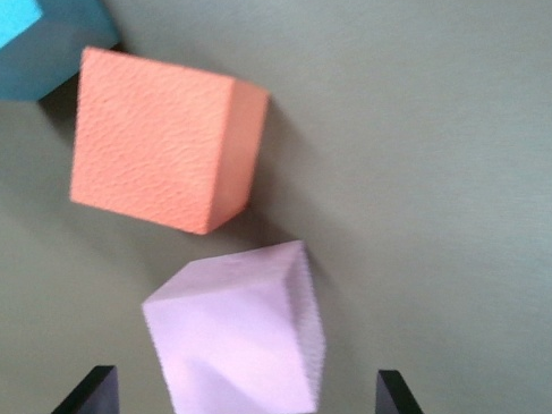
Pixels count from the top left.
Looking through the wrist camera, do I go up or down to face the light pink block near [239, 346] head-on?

Up.

